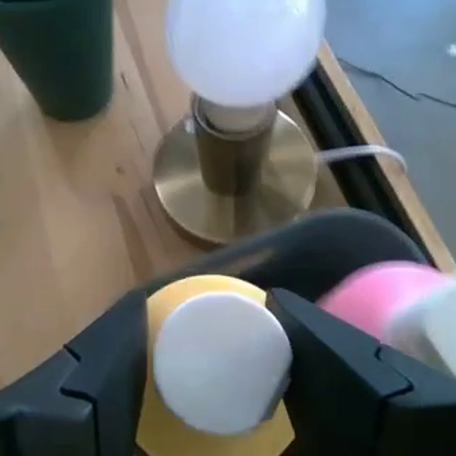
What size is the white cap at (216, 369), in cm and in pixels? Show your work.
Physical size: about 2.6 cm
Edge pixels: (193, 426), (247, 299)
Size in pixels = sqrt((247 - 193)^2 + (426 - 299)^2) = 138 px
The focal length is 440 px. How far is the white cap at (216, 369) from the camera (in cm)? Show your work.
Depth = focal length * physical size / size in pixels = 440 * 2.6 / 138 = 8.3 cm
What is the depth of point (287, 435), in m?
0.101
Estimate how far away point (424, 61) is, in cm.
135.6
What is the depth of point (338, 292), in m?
0.118
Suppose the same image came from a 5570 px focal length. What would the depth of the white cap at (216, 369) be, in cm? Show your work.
Depth = focal length * physical size / size in pixels = 5570 * 2.6 / 138 = 104.9 cm
